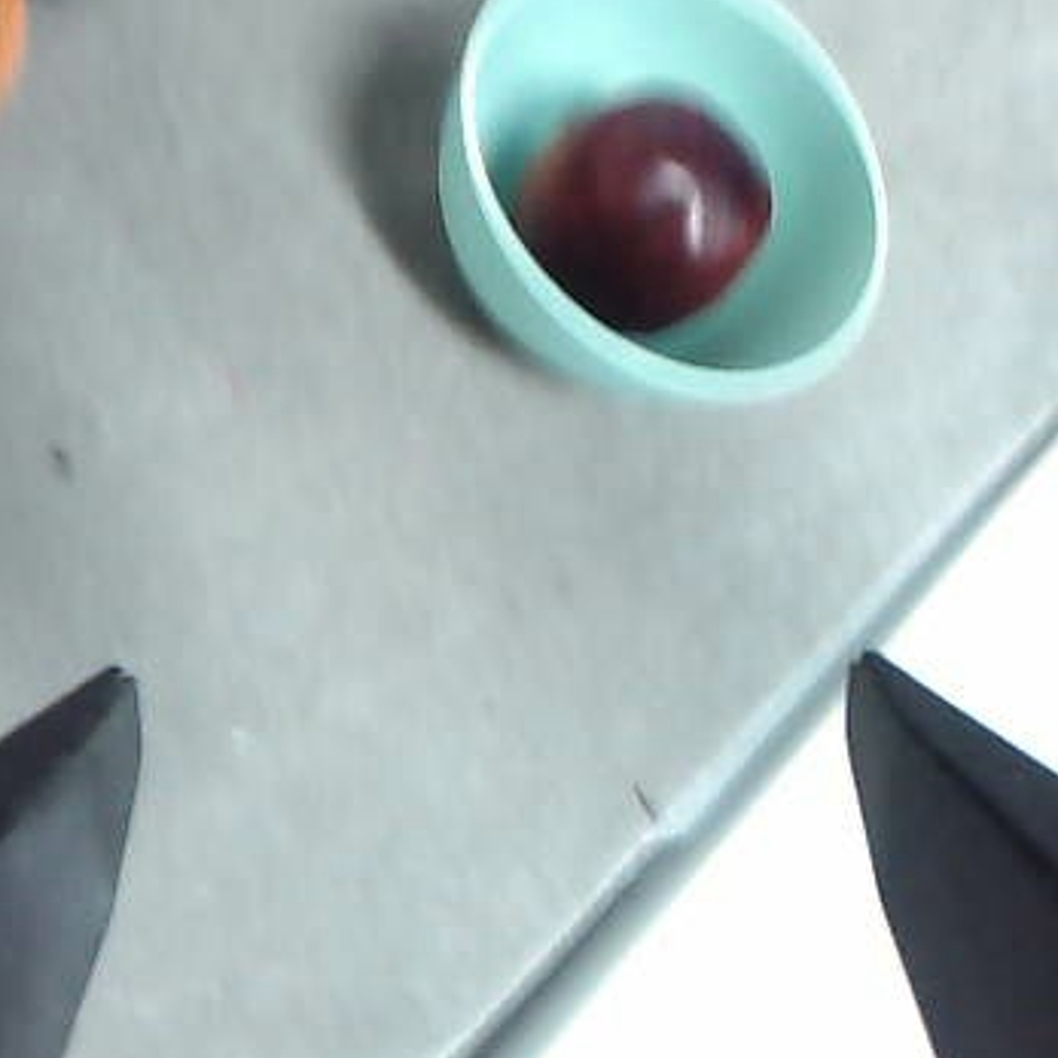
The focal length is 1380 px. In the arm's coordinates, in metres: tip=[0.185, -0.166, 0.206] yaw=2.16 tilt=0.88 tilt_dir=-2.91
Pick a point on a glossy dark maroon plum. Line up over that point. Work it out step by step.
Glossy dark maroon plum: at (647, 205)
Going straight down, the gripper lands at: (151, 891)
Error right in the image: about 0.094 m
Error up in the image: about 0.154 m
Image right, in the arm's axes = (cos(yaw), sin(yaw)) = (cos(2.16), sin(2.16)) = (-0.556, 0.831)
Image up, in the arm's axes = (-sin(yaw), cos(yaw)) = (-0.831, -0.556)
Move = error right * image right + error up * image up = 0.094 * (-0.556, 0.831) + 0.154 * (-0.831, -0.556) = (-0.180, -0.008) m
Target = tip + move = (0.185, -0.166) + (-0.180, -0.008) = (0.005, -0.174) m
Length of the move = sqrt((-0.180)^2 + (-0.008)^2) = 0.180 m
Already lined up (within 0.02 m)? 0.180 >= 0.02, so no
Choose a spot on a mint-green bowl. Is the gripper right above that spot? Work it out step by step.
Mint-green bowl: at (608, 16)
Going straight down, the gripper lands at: (151, 891)
Error right in the image: about 0.093 m
Error up in the image: about 0.220 m
Image right, in the arm's axes = (cos(yaw), sin(yaw)) = (cos(2.16), sin(2.16)) = (-0.556, 0.831)
Image up, in the arm's axes = (-sin(yaw), cos(yaw)) = (-0.831, -0.556)
Move = error right * image right + error up * image up = 0.093 * (-0.556, 0.831) + 0.220 * (-0.831, -0.556) = (-0.235, -0.045) m
Target = tip + move = (0.185, -0.166) + (-0.235, -0.045) = (-0.050, -0.211) m
Length of the move = sqrt((-0.235)^2 + (-0.045)^2) = 0.239 m
Lined up (within 0.02 m)? 0.239 >= 0.02, so no
